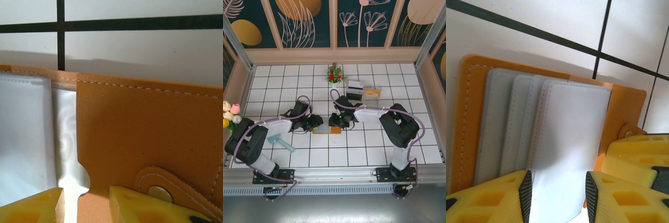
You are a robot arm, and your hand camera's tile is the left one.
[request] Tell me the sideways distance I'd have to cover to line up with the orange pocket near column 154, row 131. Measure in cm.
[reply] right: 2
